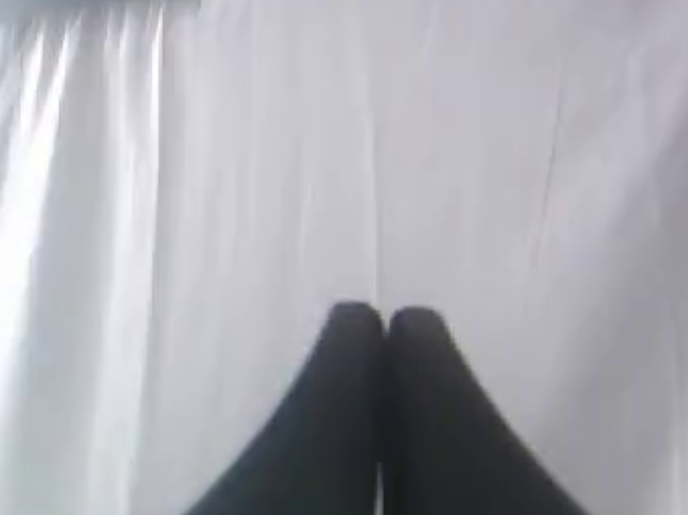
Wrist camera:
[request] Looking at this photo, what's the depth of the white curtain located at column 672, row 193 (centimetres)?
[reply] 55.8
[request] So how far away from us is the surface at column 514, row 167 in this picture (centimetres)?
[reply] 61.2
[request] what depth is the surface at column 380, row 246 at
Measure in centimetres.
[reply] 64.8
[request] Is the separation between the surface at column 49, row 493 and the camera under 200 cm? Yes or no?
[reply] yes
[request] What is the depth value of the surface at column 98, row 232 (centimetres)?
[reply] 78.6
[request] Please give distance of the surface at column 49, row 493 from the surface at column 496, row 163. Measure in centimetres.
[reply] 39.2
